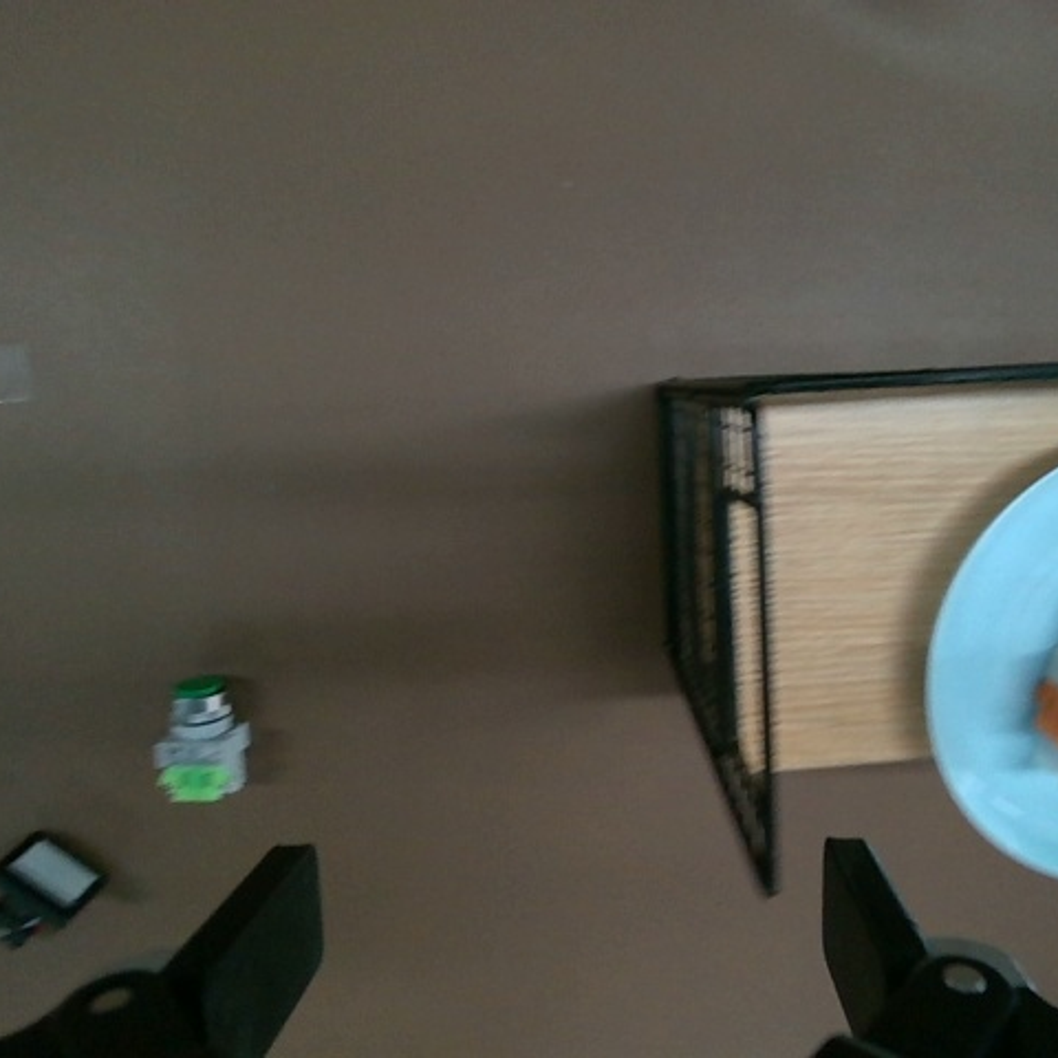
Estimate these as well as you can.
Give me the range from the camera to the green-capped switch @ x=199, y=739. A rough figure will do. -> 47 cm
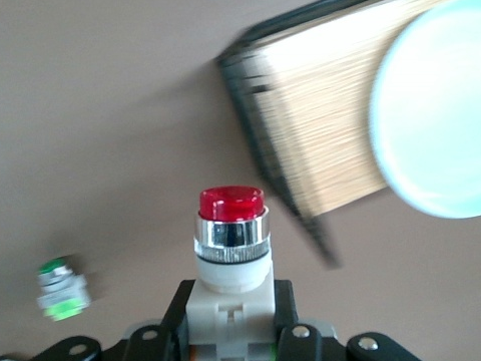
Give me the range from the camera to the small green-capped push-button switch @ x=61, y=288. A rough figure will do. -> 44 cm
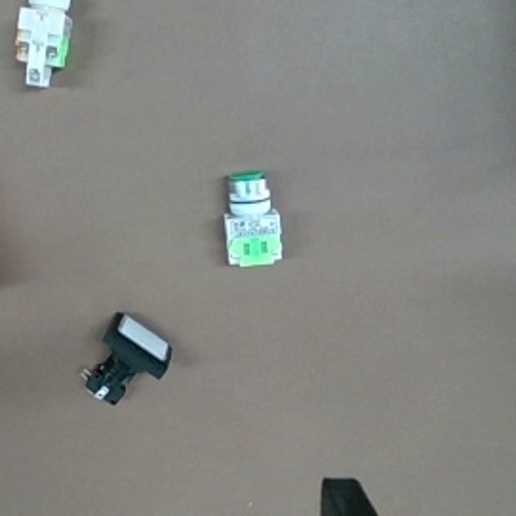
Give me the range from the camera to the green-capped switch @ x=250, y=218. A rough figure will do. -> 51 cm
